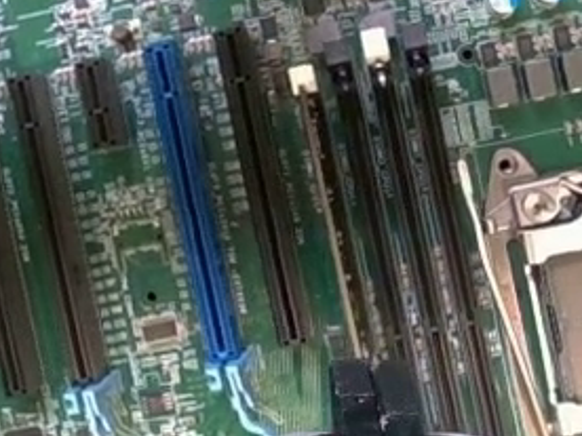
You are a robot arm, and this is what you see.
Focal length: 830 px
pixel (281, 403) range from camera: 242 mm
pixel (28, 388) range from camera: 240 mm
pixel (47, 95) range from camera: 237 mm
